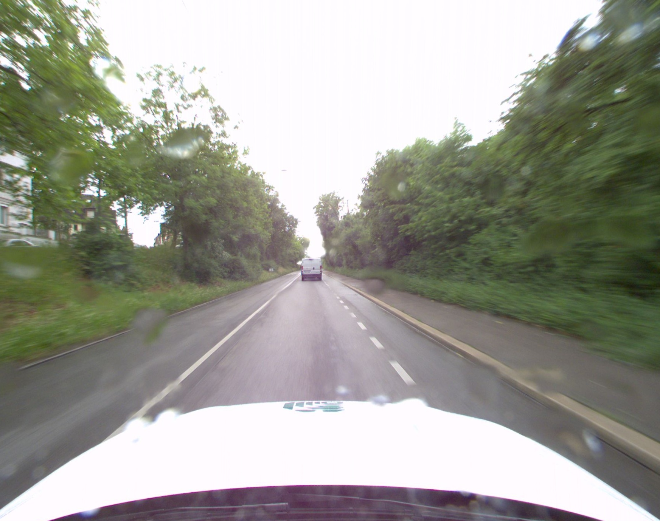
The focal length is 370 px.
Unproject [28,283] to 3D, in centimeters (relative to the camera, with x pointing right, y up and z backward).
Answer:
(-894, -69, -1031)

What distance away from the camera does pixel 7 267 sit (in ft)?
34.5

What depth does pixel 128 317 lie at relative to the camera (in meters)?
10.6

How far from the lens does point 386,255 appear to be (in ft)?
76.9

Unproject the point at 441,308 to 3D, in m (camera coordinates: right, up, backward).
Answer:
(3.06, -1.32, -10.38)

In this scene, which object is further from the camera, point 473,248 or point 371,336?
point 473,248

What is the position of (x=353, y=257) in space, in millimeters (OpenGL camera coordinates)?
(2438, 367, -39636)

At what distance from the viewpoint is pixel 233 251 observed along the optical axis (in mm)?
36653

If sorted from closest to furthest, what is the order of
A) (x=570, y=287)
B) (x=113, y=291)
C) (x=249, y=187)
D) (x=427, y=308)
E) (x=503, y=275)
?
(x=570, y=287) → (x=503, y=275) → (x=427, y=308) → (x=113, y=291) → (x=249, y=187)

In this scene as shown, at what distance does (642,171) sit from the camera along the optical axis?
640 cm

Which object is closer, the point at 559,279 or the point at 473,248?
the point at 559,279

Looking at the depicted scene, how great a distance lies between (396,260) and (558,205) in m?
16.2

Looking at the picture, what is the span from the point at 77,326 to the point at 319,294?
1109cm

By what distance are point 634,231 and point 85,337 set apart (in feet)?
35.7

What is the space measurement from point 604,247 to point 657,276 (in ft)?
2.76

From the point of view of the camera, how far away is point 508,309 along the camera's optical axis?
829 cm

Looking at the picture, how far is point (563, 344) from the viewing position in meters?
5.81

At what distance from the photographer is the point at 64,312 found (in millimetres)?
9129

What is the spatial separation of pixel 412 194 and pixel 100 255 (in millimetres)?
13576

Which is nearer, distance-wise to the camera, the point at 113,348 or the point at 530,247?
the point at 113,348

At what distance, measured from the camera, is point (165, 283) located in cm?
1958

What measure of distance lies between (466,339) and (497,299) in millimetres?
2671

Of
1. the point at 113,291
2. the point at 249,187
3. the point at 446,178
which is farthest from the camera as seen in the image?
the point at 249,187
